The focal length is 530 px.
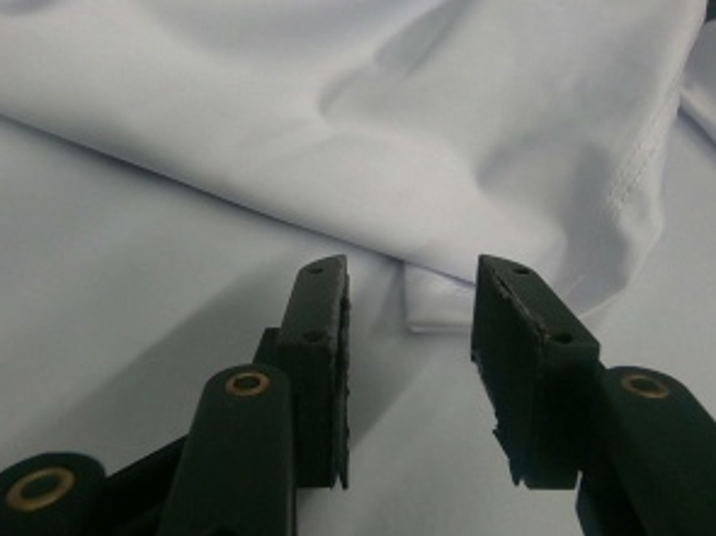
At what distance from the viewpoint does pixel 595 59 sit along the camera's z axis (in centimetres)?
14.4

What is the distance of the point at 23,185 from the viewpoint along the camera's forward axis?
0.114m

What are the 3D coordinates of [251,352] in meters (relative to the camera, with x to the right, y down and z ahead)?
(-0.024, 0.019, 0.117)

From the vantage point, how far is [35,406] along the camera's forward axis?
101 millimetres

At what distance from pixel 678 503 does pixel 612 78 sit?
12.1 centimetres

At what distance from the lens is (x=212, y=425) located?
0.061 m

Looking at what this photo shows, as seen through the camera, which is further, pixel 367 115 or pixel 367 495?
pixel 367 115

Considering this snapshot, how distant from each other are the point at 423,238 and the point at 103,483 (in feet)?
0.269

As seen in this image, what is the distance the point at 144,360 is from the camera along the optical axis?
0.361ft

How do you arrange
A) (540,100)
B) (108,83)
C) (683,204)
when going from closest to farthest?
(108,83), (540,100), (683,204)

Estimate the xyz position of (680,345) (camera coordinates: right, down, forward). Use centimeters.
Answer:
(9.8, 2.4, 15.7)

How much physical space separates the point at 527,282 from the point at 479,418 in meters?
0.054

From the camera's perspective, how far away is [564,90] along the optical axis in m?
0.146

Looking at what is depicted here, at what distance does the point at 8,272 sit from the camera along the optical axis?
108 mm

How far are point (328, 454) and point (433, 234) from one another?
6.3cm

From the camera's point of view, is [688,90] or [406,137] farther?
[688,90]

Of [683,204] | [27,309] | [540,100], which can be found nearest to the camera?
[27,309]

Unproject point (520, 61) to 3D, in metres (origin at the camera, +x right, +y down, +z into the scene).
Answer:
(0.048, -0.060, 0.153)

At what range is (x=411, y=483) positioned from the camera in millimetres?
118

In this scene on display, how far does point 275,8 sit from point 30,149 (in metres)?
0.073

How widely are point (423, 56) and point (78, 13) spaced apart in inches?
3.62

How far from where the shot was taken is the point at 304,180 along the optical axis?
120 mm
